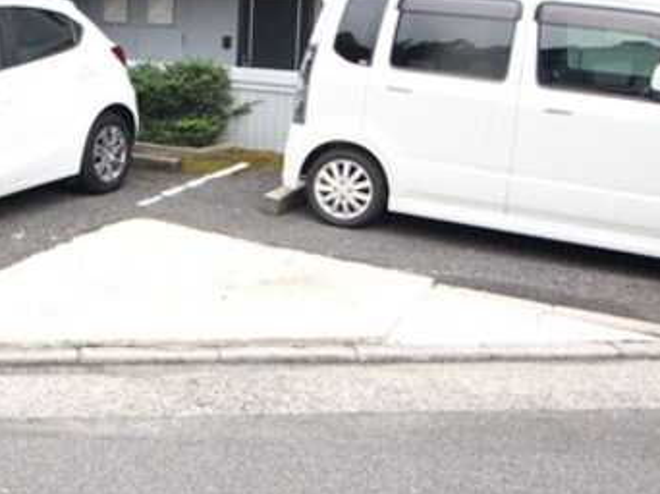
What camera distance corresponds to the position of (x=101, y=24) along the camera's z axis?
42.2ft

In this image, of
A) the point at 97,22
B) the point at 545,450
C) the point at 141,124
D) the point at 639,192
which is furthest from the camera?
the point at 97,22

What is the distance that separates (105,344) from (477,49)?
3.53 m

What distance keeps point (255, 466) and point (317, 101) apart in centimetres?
390

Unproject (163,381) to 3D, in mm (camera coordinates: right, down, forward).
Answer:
(-855, 683, 4554)

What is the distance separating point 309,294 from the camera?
580 cm

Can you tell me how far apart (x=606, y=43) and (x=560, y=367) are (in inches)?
95.1

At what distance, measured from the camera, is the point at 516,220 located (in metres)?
6.80

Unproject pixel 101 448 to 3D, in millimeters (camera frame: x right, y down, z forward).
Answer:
(-990, 873, 3825)

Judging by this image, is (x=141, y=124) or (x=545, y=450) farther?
(x=141, y=124)

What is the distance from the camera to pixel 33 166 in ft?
22.0

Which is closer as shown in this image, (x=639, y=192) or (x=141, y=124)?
(x=639, y=192)

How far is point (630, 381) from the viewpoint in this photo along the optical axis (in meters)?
5.11

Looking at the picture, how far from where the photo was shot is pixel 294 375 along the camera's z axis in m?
4.77

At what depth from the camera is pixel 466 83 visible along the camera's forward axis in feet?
22.0

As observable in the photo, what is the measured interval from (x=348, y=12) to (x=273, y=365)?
3.33 meters

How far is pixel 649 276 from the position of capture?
677cm

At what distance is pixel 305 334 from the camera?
5.17 meters

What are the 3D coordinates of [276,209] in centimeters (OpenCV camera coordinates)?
(-46, -32, 754)

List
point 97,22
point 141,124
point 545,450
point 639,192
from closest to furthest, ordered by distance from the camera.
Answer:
point 545,450, point 639,192, point 141,124, point 97,22

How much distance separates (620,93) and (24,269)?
4119 millimetres

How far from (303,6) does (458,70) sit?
5.24m
